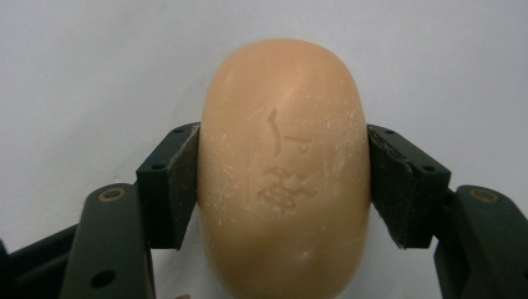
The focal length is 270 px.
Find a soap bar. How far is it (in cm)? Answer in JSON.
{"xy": [284, 167], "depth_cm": 7.8}
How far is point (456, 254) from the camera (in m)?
0.07
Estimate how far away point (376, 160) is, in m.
0.09
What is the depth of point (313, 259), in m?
0.08
